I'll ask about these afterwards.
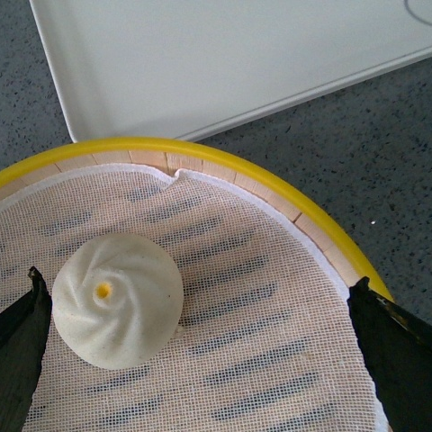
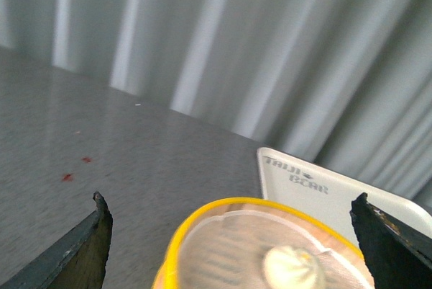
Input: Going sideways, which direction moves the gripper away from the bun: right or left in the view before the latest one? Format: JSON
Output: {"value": "right"}
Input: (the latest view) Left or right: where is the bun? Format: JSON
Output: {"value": "right"}
